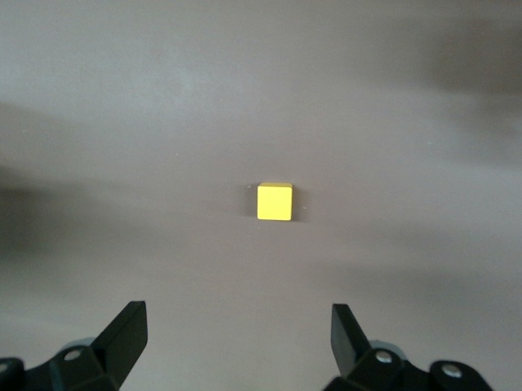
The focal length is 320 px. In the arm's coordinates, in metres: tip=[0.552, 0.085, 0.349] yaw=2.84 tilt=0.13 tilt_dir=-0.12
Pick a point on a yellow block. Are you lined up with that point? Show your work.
Yellow block: pixel (274, 195)
Spot straight below the gripper: (282, 205)
Gap right in the picture ≈ -0.012 m
Gap up in the picture ≈ 0.015 m
Picture right, in the arm's axes = (cos(yaw), sin(yaw)) = (cos(2.84), sin(2.84)) = (-0.955, 0.297)
Picture up, in the arm's axes = (-sin(yaw), cos(yaw)) = (-0.297, -0.955)
Move = gap right × picture right + gap up × picture up = -0.012 × (-0.955, 0.297) + 0.015 × (-0.297, -0.955) = (0.007, -0.018) m
Target = tip + move = (0.552, 0.085) + (0.007, -0.018) = (0.559, 0.067) m
Length of the move = √(0.007² + (-0.018)²) = 0.019 m
Lined up (within 0.02 m)? 0.019 < 0.02, so yes
